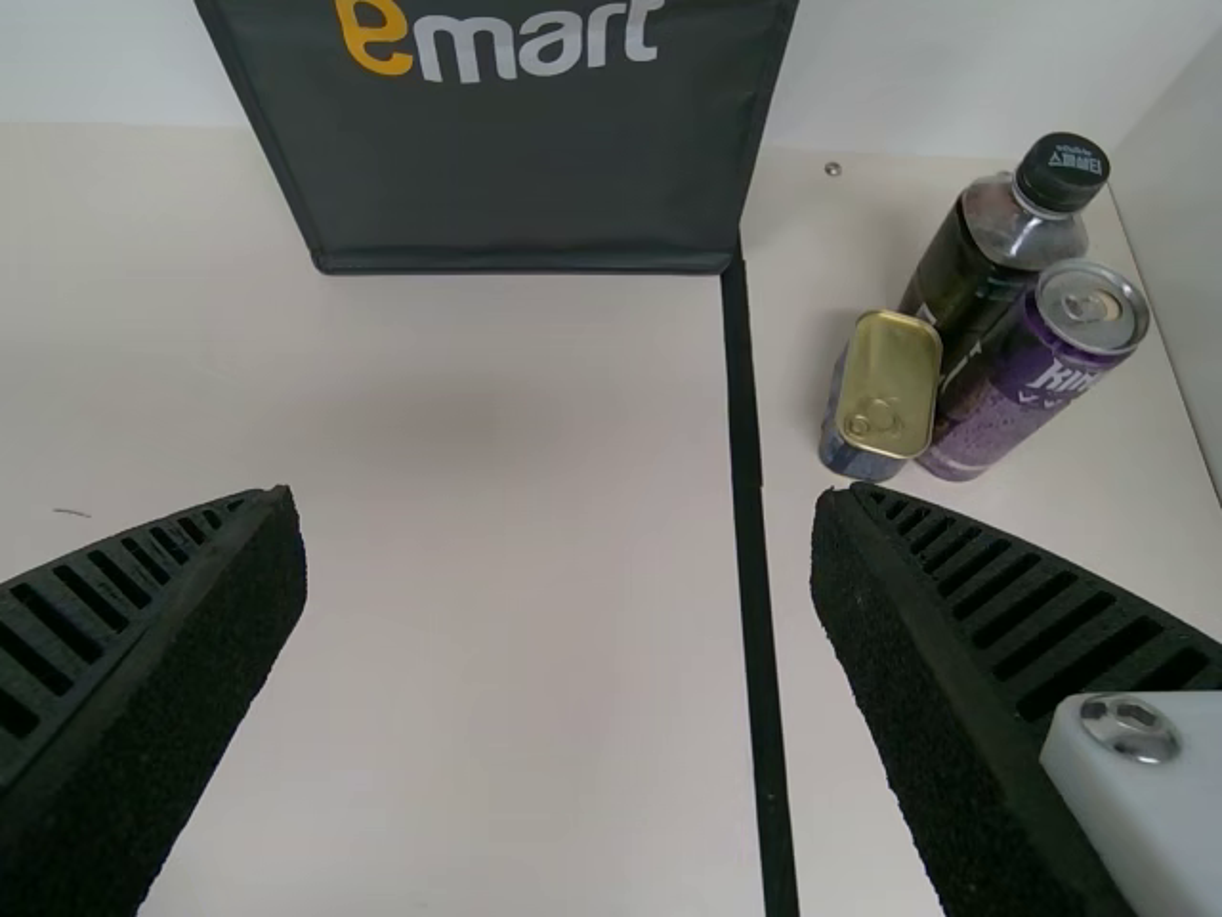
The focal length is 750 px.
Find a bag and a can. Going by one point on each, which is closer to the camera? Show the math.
Bag: at (455, 134), depth ≈ 40.1 cm
Can: at (1072, 329), depth ≈ 34.8 cm
Depths: 34.8 < 40.1
Closer to the camera: can
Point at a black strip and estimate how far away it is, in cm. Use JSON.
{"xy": [739, 373], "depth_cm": 50.6}
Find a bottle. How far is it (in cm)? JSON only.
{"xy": [1016, 224], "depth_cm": 39.9}
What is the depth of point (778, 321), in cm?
52.6
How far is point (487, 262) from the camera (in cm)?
51.9
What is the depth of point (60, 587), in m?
0.082
